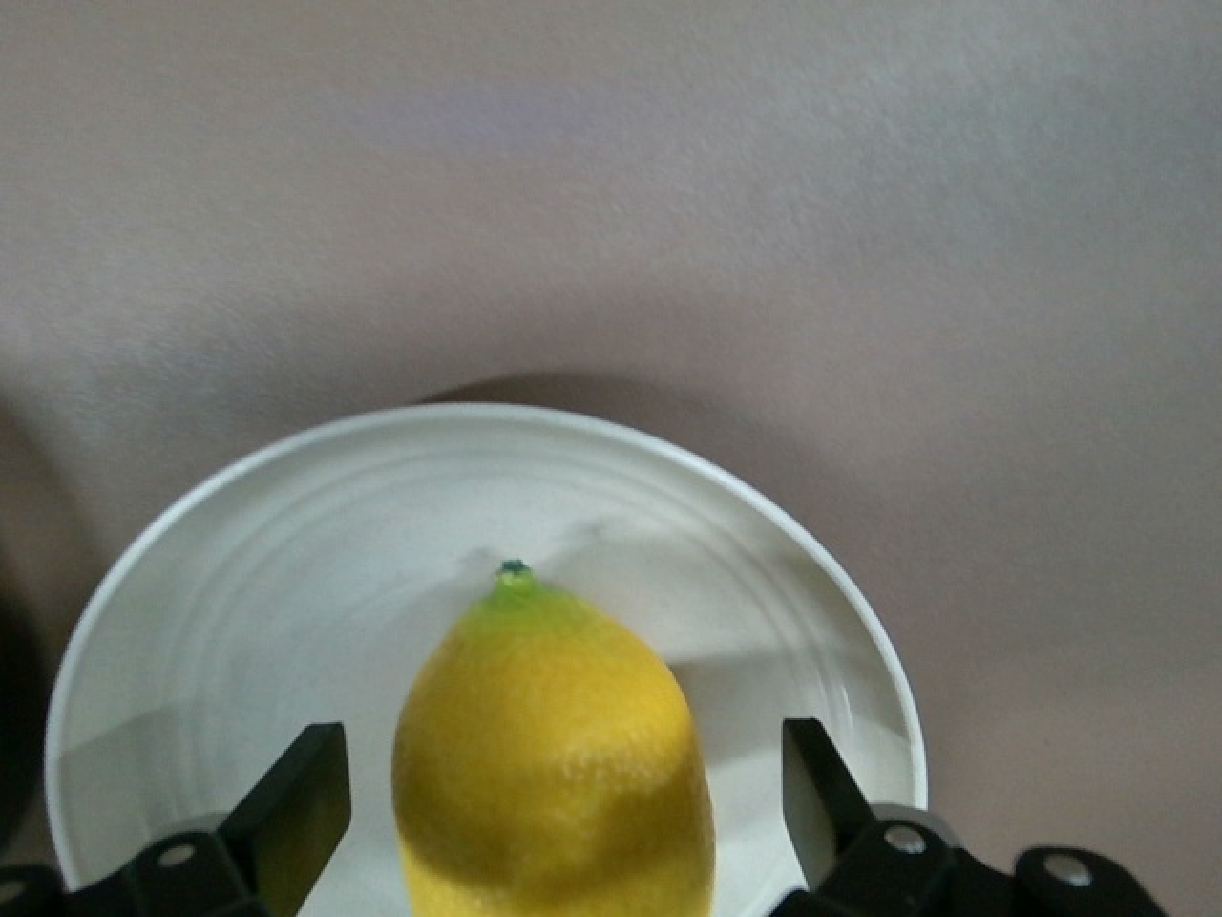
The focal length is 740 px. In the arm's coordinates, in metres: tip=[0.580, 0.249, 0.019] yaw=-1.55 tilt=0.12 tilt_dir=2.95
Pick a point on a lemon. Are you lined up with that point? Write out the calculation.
Lemon: pixel (548, 788)
Going straight down, the gripper lands at: (566, 730)
Error right in the image ≈ 0.000 m
Error up in the image ≈ 0.013 m, after correcting for the viewing angle (in raw pixels, the point is below the landing spot)
Image right, in the arm's axes = (cos(yaw), sin(yaw)) = (cos(-1.55), sin(-1.55)) = (0.021, -1.000)
Image up, in the arm's axes = (-sin(yaw), cos(yaw)) = (1.000, 0.021)
Move = error right × image right + error up × image up = 0.000 × (0.021, -1.000) + 0.013 × (1.000, 0.021) = (0.013, 0.000) m
New position = tip + move = (0.580, 0.249) + (0.013, 0.000) = (0.593, 0.249) m
Length of the move = √(0.013² + 0.000²) = 0.013 m
Lined up (within 0.02 m)? 0.013 < 0.02, so yes
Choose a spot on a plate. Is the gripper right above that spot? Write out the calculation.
Plate: pixel (287, 600)
Going straight down, the gripper lands at: (566, 730)
Error right in the image ≈ -0.068 m
Error up in the image ≈ 0.023 m
Image right, in the arm's axes = (cos(yaw), sin(yaw)) = (cos(-1.55), sin(-1.55)) = (0.021, -1.000)
Image up, in the arm's axes = (-sin(yaw), cos(yaw)) = (1.000, 0.021)
Move = error right × image right + error up × image up = -0.068 × (0.021, -1.000) + 0.023 × (1.000, 0.021) = (0.022, 0.068) m
New position = tip + move = (0.580, 0.249) + (0.022, 0.068) = (0.602, 0.317) m
Length of the move = √(0.022² + 0.068²) = 0.071 m
Lined up (within 0.02 m)? 0.071 ≥ 0.02, so no
